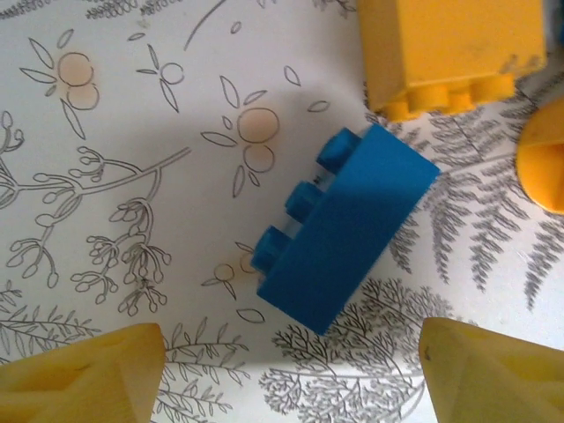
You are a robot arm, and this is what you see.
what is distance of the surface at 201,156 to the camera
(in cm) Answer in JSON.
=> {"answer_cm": 10.7}
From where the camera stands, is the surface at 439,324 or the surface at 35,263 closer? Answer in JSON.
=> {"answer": "surface at 439,324"}
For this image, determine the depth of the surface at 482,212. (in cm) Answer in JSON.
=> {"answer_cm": 11.0}
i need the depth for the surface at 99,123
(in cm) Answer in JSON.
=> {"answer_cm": 10.6}
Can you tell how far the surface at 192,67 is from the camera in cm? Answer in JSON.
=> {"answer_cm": 10.4}
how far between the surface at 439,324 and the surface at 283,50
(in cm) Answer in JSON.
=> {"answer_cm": 8.8}
